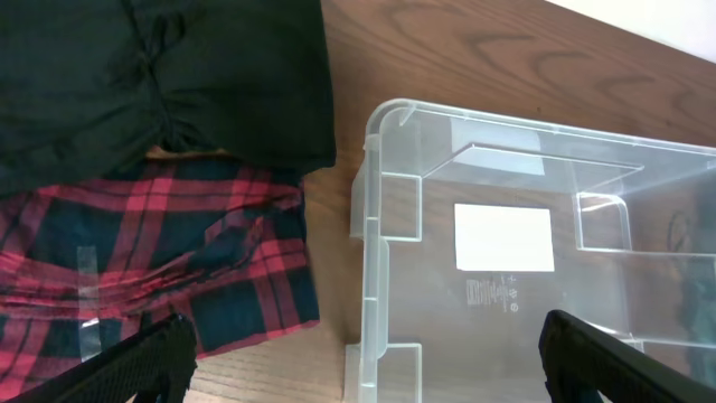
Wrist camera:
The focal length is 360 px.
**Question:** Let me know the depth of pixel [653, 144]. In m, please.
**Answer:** 0.314

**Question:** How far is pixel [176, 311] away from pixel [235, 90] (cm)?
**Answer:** 18.9

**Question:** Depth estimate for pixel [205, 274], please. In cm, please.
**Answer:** 29.8

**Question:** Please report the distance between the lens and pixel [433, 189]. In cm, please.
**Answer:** 39.5

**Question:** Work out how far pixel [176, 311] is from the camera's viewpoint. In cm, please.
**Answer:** 28.4

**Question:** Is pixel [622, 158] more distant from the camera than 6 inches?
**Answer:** yes

